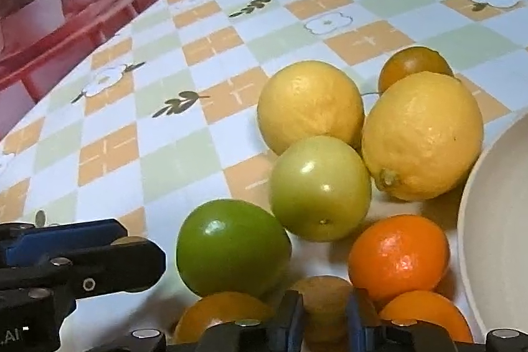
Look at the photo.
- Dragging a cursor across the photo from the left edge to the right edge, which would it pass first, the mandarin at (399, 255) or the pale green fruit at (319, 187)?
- The pale green fruit
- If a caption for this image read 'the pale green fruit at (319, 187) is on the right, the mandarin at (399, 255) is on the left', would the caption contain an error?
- Yes
